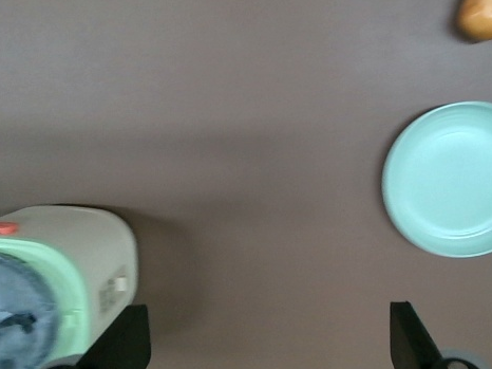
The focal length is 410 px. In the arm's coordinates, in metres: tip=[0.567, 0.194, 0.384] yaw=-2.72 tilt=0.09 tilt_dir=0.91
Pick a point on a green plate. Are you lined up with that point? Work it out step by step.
Green plate: pixel (467, 185)
Where the gripper would land: (315, 150)
Gap right in the picture ≈ 0.194 m
Gap up in the picture ≈ -0.047 m
Picture right, in the arm's axes = (cos(yaw), sin(yaw)) = (cos(-2.72), sin(-2.72)) = (-0.912, -0.409)
Picture up, in the arm's axes = (-sin(yaw), cos(yaw)) = (0.409, -0.912)
Move = gap right · picture right + gap up · picture up = 0.194 · (-0.912, -0.409) + (-0.047) · (0.409, -0.912) = (-0.196, -0.036) m
New position = tip + move = (0.567, 0.194) + (-0.196, -0.036) = (0.371, 0.158) m
Distance to move = √((-0.196)² + (-0.036)²) = 0.199 m
Lined up (within 0.02 m)? 0.199 ≥ 0.02, so no
